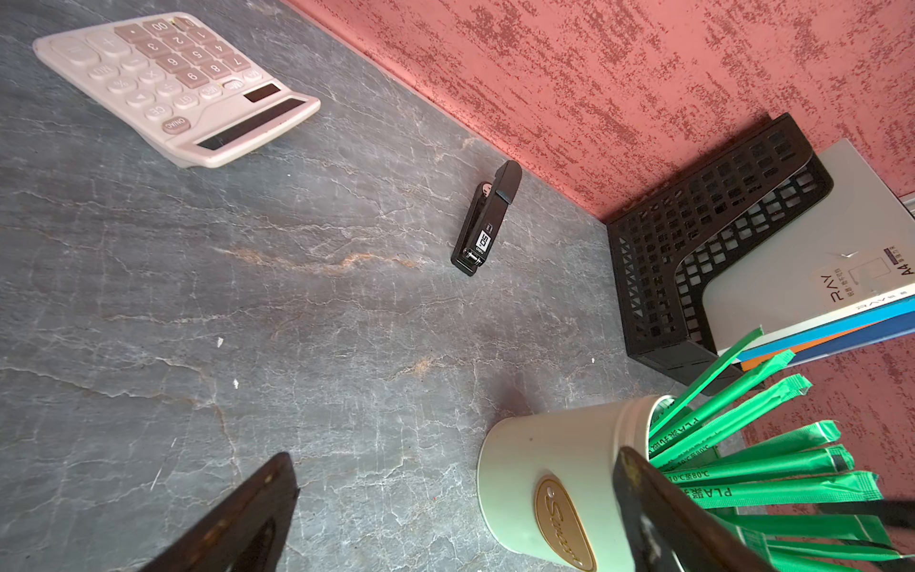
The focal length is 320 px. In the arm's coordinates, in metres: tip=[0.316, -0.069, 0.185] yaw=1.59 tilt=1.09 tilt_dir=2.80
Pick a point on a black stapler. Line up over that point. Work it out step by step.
Black stapler: at (493, 195)
Going straight down, the gripper lands at: (313, 472)
Offset right in the picture ≈ 0.138 m
Offset up in the picture ≈ 0.267 m
Picture right, in the arm's axes = (cos(yaw), sin(yaw)) = (cos(1.59), sin(1.59)) = (-0.019, 1.000)
Picture up, in the arm's axes = (-sin(yaw), cos(yaw)) = (-1.000, -0.019)
Move = offset right · picture right + offset up · picture up = 0.138 · (-0.019, 1.000) + 0.267 · (-1.000, -0.019) = (-0.270, 0.133) m
Target = tip + move = (0.316, -0.069) + (-0.270, 0.133) = (0.046, 0.064) m
Distance to move = √((-0.270)² + 0.133²) = 0.301 m
Lined up before the move (within 0.02 m)? 0.301 ≥ 0.02, so no
